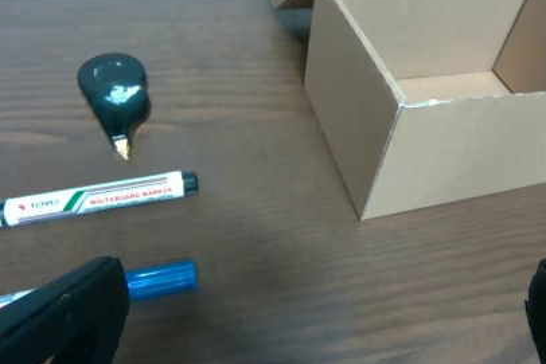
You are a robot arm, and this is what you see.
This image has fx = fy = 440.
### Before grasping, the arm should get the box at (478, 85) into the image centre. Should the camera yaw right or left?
Right.

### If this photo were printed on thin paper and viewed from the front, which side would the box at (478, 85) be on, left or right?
Right.

